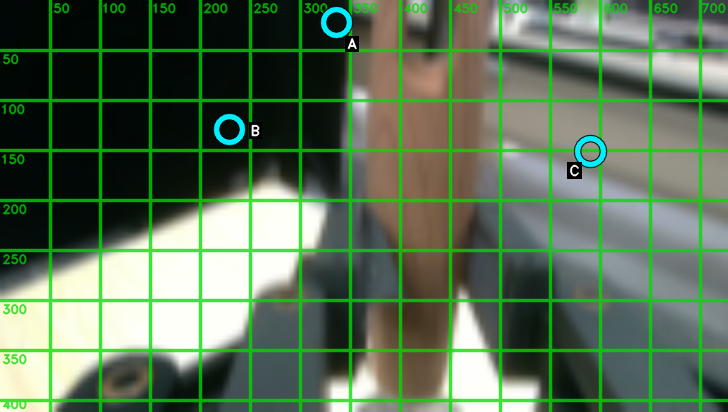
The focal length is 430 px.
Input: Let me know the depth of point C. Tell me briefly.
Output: 149 cm or so.
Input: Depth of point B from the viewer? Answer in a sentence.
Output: That's 129 cm.
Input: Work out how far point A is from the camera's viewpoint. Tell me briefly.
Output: 135 cm.
